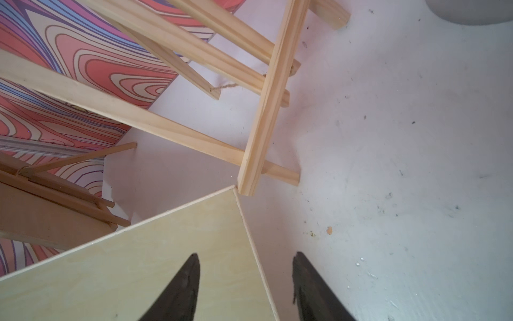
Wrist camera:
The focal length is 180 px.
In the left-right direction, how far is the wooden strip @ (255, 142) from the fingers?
0.5 centimetres to the right
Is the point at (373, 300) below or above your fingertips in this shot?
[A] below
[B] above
A
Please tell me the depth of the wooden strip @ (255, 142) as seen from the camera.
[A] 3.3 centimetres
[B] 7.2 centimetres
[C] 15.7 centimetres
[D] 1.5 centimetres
C
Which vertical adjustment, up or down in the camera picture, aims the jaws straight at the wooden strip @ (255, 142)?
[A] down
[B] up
B
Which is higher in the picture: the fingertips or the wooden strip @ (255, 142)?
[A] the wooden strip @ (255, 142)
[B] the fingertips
A
